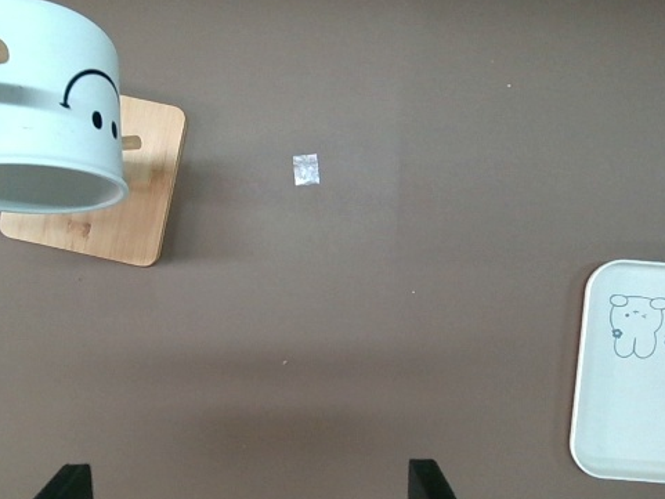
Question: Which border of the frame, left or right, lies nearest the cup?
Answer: left

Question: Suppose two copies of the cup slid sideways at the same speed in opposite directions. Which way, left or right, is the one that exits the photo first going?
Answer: left

